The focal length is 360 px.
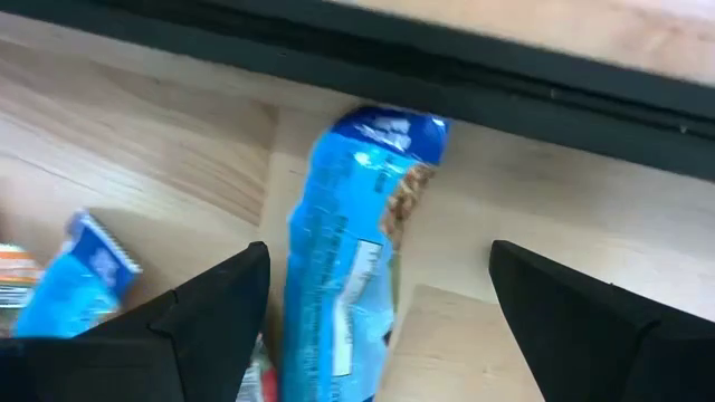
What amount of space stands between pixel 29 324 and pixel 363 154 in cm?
11.9

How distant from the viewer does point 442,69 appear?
87 millimetres

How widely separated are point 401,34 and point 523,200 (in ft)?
0.19

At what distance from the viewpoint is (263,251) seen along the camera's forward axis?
9.8 cm

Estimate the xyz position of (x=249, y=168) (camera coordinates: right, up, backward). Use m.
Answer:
(-0.033, 0.010, -0.115)

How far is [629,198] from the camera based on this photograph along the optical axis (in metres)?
0.10

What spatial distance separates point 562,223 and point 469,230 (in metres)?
0.03

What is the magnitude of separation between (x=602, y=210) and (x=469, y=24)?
0.07 metres

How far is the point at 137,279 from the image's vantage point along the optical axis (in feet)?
0.43

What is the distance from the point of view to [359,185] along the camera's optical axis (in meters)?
0.09

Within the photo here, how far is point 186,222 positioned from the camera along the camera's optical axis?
12.3cm

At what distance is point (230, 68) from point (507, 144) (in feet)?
0.27

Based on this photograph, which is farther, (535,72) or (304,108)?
(304,108)

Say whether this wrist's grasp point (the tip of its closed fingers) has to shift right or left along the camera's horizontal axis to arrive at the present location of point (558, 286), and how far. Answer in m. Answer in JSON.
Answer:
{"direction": "right", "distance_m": 0.033}

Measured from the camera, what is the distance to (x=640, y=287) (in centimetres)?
10.8

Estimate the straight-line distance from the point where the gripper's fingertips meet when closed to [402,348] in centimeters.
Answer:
3.6

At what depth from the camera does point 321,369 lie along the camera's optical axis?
0.10m

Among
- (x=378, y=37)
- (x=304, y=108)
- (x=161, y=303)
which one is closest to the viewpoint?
(x=161, y=303)

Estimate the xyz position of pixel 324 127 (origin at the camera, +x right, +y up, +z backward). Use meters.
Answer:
(-0.009, 0.021, -0.108)

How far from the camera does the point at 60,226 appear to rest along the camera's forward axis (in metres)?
0.13

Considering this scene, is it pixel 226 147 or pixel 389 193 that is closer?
pixel 389 193

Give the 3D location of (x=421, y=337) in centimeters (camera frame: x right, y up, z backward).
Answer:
(2.2, -4.7, -12.2)

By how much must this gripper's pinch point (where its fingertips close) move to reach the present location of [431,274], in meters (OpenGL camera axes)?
(0.014, -0.005, -0.007)

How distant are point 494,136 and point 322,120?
5.0 centimetres

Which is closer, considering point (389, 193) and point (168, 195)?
point (389, 193)

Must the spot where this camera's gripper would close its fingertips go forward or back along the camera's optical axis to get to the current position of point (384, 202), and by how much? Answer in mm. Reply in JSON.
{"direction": "back", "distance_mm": 22}

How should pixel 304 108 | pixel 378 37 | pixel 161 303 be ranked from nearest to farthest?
1. pixel 161 303
2. pixel 378 37
3. pixel 304 108
